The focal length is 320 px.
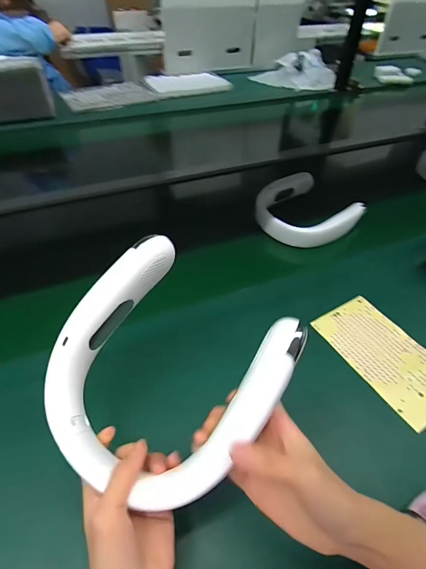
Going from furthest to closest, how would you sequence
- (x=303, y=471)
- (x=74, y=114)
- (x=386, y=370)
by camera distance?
(x=74, y=114) → (x=386, y=370) → (x=303, y=471)

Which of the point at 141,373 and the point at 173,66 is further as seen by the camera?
the point at 173,66

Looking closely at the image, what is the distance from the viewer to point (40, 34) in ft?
3.574

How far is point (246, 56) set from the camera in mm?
1490

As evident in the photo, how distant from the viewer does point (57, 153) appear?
117.9cm

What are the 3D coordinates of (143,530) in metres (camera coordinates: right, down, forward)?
(-0.055, 0.195, 0.252)

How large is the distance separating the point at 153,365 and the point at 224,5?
151.1 cm

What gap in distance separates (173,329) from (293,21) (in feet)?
5.239

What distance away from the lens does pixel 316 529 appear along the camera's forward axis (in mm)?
228

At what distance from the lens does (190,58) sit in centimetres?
141.0

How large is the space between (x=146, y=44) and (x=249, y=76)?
47.7 centimetres

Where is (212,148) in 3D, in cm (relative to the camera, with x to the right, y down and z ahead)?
(-0.1, -82.8, 195.2)

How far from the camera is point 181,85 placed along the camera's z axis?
4.437ft

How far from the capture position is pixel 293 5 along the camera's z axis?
1382mm

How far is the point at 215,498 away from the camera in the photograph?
12.81 inches

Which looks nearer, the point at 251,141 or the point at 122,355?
the point at 122,355

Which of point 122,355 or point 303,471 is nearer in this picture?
point 303,471

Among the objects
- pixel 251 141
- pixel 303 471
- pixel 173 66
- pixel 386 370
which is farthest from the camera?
pixel 251 141

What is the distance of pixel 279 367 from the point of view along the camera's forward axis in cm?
24.2

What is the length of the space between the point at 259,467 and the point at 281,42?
71.34 inches

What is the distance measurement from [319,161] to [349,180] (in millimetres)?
168

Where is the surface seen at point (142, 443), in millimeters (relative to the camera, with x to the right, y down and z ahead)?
(-58, 130, 262)

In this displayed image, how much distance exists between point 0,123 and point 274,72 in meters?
1.134
